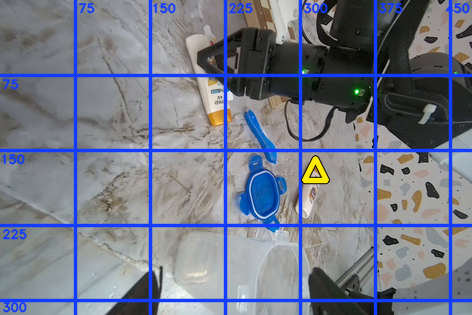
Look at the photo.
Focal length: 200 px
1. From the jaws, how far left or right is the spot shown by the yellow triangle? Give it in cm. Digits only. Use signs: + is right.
+19
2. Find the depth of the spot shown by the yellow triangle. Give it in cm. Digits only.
46
